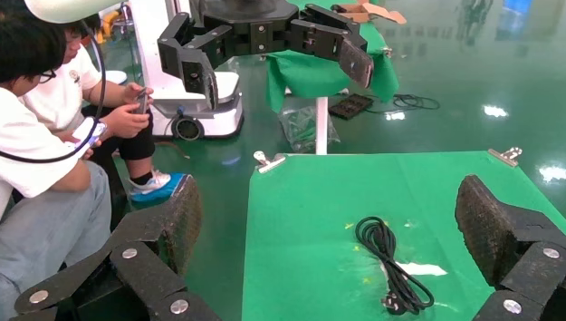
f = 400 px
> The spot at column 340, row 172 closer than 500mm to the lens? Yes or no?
No.
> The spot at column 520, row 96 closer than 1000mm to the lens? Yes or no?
No.
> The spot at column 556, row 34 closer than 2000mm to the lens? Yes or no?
No.
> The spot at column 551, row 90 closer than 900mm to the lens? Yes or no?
No.
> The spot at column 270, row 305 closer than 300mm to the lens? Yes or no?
No.
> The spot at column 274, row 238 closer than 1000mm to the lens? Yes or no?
Yes.
